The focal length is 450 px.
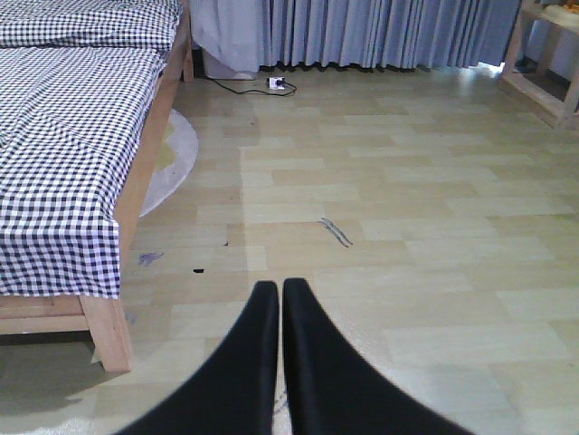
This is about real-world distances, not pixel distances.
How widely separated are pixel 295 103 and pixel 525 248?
147.4 centimetres

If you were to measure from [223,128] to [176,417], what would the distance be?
7.555ft

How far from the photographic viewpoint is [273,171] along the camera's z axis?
197.2 centimetres

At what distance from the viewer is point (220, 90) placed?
9.048ft

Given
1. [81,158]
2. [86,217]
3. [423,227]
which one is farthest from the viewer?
[423,227]

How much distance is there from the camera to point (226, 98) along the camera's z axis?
2.649 metres

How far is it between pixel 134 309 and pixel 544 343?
1161 millimetres

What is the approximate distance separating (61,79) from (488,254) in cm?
153.2

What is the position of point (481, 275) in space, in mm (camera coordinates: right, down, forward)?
(662, 254, 1481)

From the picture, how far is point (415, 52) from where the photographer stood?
305.0 centimetres

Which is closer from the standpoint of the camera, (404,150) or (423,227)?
(423,227)

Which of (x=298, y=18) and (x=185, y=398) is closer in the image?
(x=185, y=398)

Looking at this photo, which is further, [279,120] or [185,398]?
[279,120]

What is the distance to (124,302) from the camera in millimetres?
1314

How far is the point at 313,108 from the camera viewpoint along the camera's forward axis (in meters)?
2.579

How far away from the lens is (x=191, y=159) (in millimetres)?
2012

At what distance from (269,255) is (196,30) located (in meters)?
1.745

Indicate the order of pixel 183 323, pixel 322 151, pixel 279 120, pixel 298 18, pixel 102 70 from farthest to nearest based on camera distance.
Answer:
pixel 298 18 > pixel 279 120 > pixel 322 151 > pixel 102 70 > pixel 183 323

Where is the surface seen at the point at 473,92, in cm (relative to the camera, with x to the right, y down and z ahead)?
(123.1, -67.0, 286.8)

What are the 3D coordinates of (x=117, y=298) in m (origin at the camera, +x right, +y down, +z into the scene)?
(-0.352, 0.217, 0.978)

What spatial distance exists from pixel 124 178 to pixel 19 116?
362 mm

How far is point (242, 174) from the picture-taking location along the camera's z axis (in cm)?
194.7

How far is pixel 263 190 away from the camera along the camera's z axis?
1.849m
